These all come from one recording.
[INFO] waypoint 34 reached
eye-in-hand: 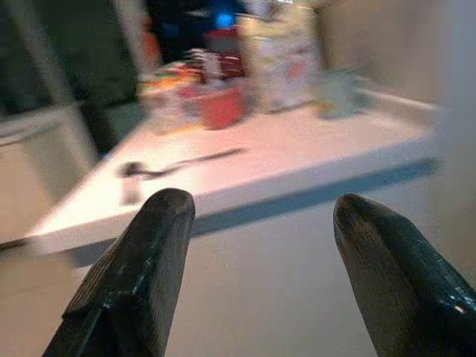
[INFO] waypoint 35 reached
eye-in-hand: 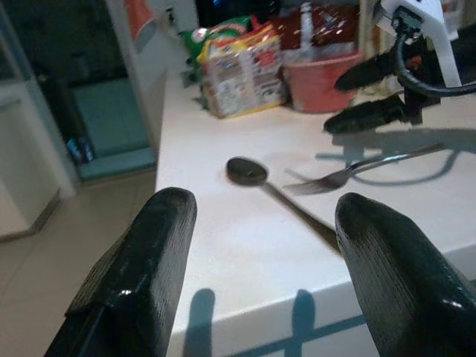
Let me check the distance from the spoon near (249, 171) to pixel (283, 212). 7.7 cm.
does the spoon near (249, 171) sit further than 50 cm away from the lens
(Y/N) N.
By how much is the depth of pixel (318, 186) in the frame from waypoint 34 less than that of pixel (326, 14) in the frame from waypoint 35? 13.0 cm.
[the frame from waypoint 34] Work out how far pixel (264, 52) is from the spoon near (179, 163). 31.4 cm.
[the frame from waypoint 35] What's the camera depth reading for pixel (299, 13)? 53.6 cm.
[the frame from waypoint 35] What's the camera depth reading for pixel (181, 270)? 8.7 cm.
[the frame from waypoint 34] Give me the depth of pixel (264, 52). 64.9 cm.
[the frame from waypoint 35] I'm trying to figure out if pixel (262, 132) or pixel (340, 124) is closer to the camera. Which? Pixel (340, 124).
